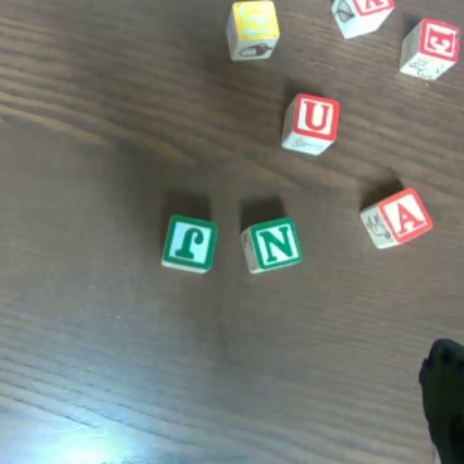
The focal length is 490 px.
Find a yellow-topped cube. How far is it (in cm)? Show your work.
Pixel: (252, 29)
Edge pixels: (251, 2), (255, 59)
Size in pixels = sqrt((255 - 251)^2 + (59 - 2)^2) = 57 px
Actual size: about 4.0 cm
Depth = focal length * actual size / size in pixels = 490 * 4.0 / 57 = 34.4 cm
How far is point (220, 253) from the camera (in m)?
0.336
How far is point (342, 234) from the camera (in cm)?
34.7
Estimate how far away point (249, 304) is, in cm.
33.0
